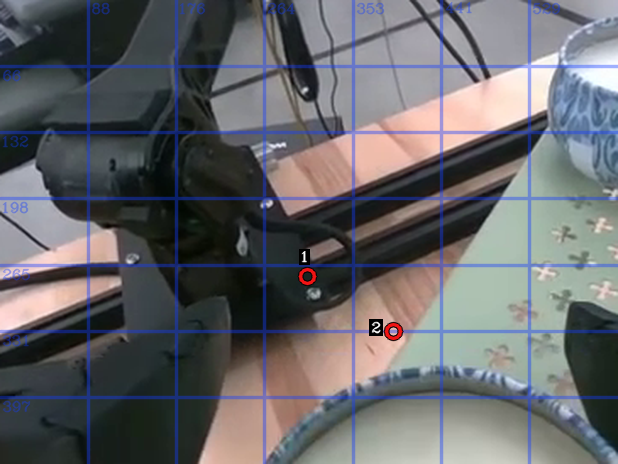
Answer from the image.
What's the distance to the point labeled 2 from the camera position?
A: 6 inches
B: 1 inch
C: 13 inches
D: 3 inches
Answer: C: 13 inches
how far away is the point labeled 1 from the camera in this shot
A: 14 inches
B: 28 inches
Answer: A: 14 inches
